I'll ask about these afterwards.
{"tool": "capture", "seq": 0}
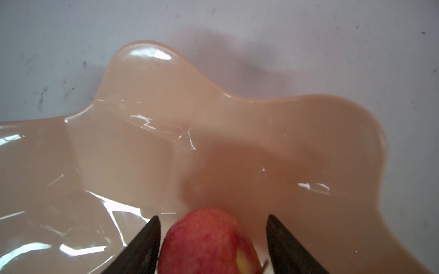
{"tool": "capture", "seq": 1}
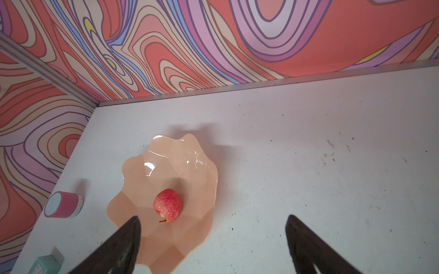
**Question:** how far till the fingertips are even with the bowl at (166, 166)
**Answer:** Around 252 millimetres forward.

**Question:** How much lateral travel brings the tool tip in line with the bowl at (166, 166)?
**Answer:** For the bowl at (166, 166): 109 millimetres left.

